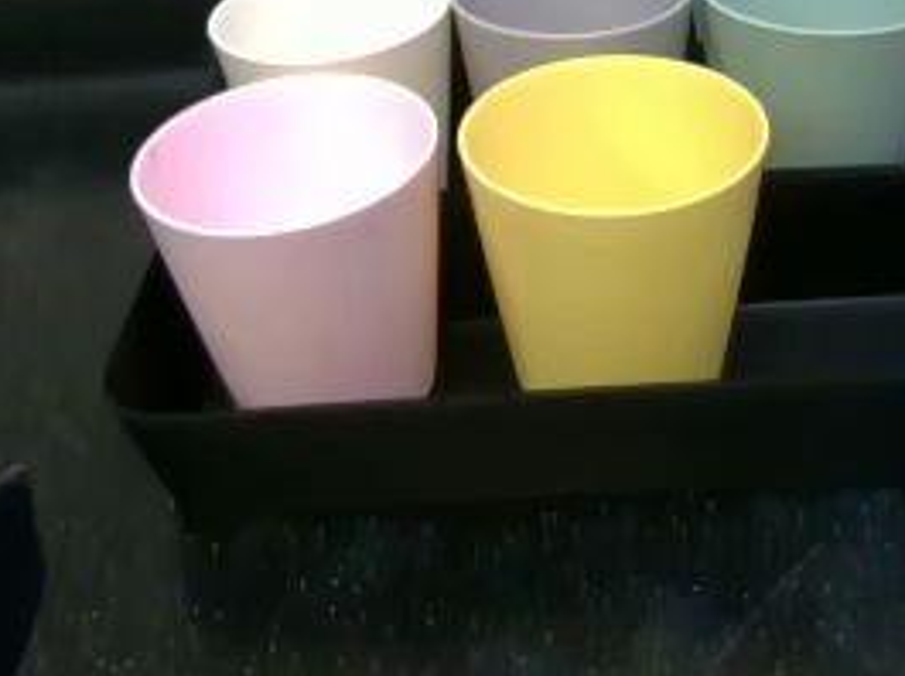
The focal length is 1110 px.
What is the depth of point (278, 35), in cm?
35.7
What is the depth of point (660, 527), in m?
0.281
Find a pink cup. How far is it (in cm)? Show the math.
Location: (291, 237)
Edges: (158, 248), (438, 232)
Span in the image = sqrt((438 - 158)^2 + (248 - 232)^2) = 280 px
True span: about 6.6 cm
Depth = focal length * true span / span in the image = 1110 * 6.6 / 280 = 26.2 cm
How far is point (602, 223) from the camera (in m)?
0.238
